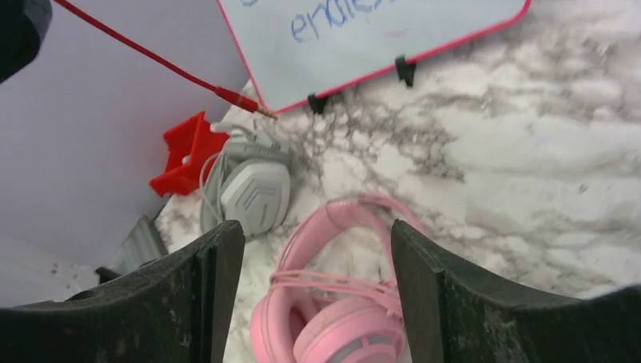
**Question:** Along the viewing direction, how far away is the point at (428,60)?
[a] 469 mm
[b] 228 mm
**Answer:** a

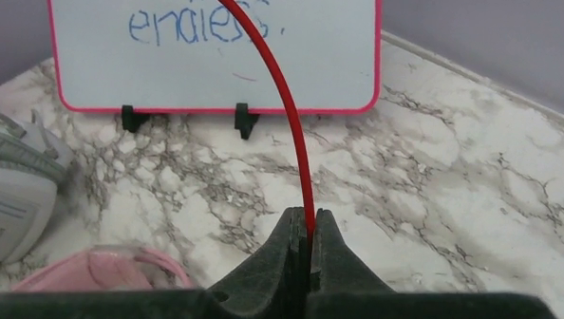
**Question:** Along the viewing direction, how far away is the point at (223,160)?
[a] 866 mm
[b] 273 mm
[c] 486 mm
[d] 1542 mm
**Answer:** c

